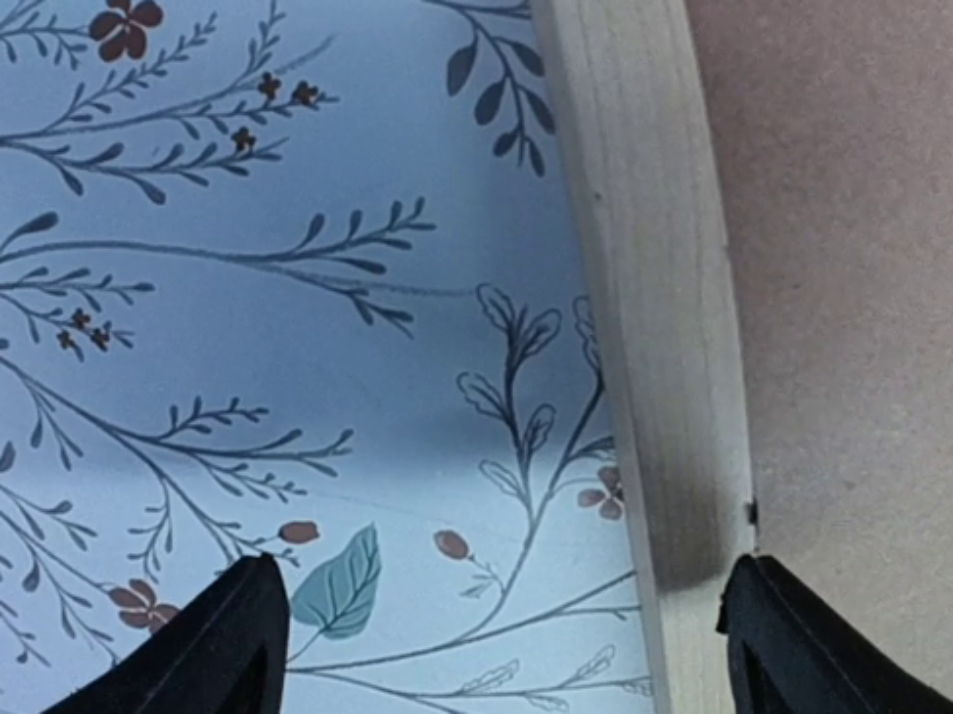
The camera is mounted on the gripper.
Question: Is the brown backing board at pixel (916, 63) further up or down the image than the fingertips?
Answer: up

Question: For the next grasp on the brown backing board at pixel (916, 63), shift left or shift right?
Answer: right

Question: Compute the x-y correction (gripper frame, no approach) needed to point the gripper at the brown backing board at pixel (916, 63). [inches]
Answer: right 3.1; up 2.9

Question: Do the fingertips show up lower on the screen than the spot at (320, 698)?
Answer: no

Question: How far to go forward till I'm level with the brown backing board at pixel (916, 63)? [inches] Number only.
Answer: 2.0

